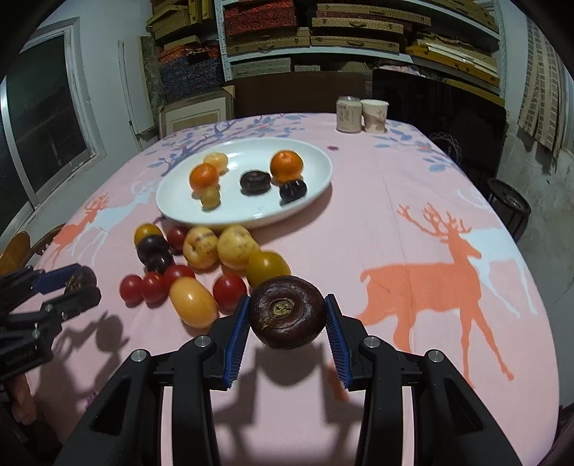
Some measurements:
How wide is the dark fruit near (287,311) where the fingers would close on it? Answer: About 0.039 metres
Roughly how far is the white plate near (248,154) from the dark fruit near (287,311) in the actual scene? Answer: About 0.344 metres
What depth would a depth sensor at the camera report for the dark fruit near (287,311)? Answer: About 0.105 metres
